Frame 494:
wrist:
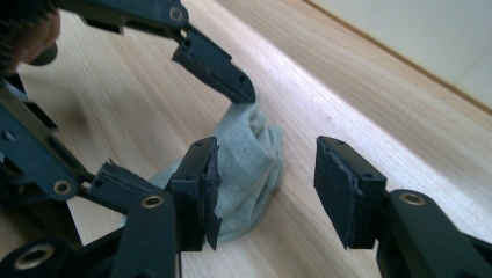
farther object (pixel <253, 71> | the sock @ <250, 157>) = pixel <253, 71>
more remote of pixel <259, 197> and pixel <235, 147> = pixel <259, 197>
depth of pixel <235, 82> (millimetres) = 115
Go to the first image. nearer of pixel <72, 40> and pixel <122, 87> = pixel <122, 87>
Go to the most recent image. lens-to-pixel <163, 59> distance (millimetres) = 196
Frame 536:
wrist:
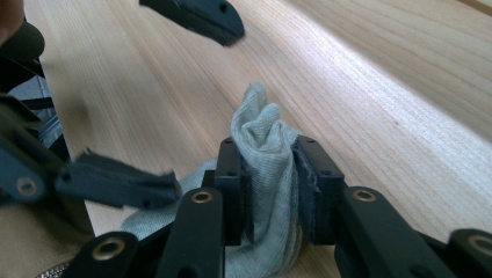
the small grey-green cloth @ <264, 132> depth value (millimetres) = 92
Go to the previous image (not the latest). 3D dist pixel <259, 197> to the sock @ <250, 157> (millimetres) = 41
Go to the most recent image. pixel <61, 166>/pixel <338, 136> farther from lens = pixel <338, 136>
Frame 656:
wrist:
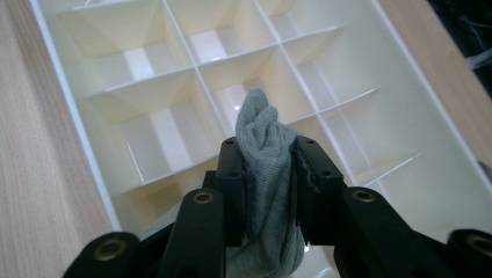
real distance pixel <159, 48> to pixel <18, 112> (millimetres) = 108
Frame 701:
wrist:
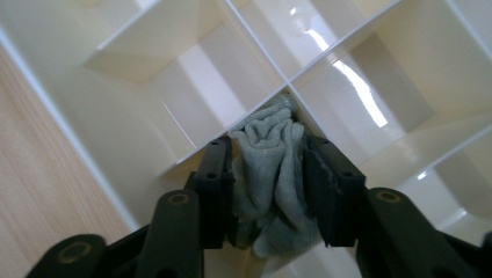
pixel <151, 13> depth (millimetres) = 104
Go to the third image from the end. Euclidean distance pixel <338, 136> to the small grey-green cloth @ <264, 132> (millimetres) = 41
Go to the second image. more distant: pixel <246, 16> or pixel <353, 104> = pixel <246, 16>
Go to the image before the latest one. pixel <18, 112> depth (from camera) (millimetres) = 173
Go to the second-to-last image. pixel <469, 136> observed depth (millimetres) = 268
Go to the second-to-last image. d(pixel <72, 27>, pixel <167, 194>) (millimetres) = 126
